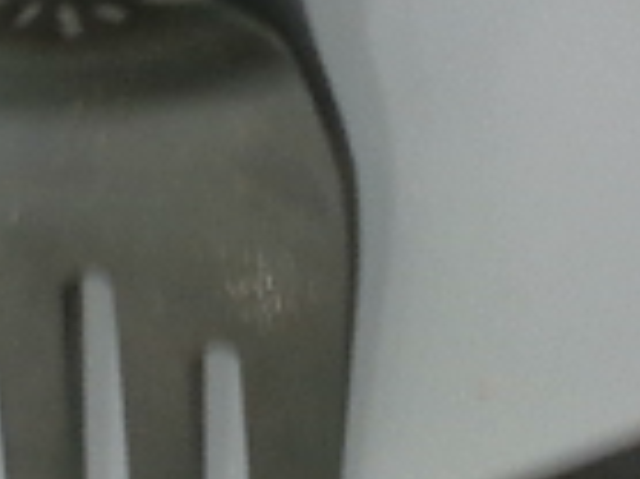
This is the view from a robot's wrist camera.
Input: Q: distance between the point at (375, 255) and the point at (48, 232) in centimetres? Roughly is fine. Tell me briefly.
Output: Close to 3 centimeters.
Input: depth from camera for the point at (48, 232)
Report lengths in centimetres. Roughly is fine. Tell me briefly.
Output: It's roughly 9 centimeters from the lens.
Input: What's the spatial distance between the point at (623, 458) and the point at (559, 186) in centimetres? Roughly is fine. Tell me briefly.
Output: About 25 centimeters, straight-line.
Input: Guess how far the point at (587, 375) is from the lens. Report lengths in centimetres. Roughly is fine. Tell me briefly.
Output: Roughly 13 centimeters.
